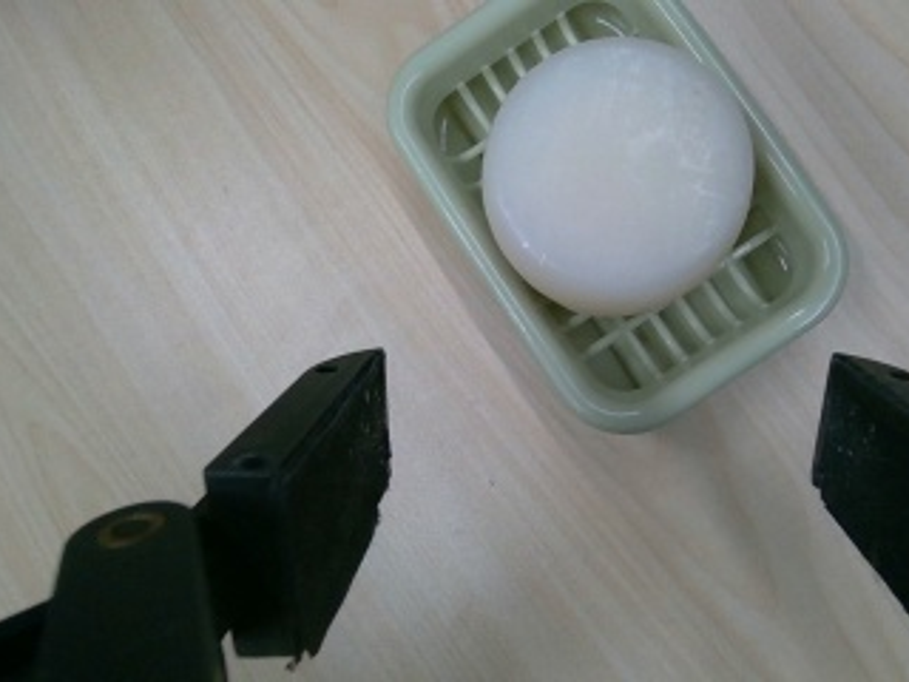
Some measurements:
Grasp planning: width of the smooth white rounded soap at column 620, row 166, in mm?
roughly 63 mm
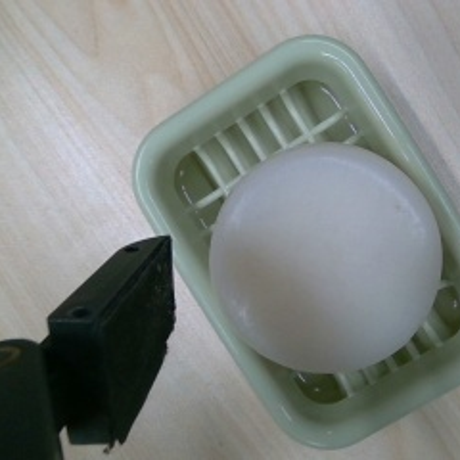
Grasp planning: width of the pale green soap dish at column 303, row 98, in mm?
roughly 86 mm
